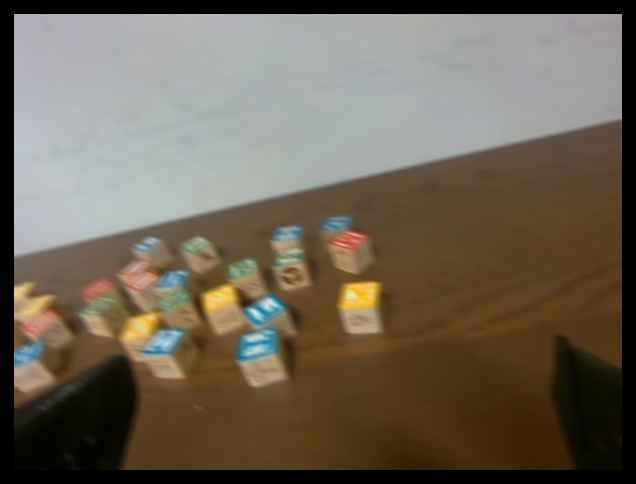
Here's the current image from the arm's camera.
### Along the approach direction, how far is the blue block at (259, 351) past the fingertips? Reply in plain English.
Estimated 174 mm.

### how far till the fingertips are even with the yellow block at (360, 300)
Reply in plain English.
Around 209 mm to go.

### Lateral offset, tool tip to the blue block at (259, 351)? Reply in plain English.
58 mm to the left or so.

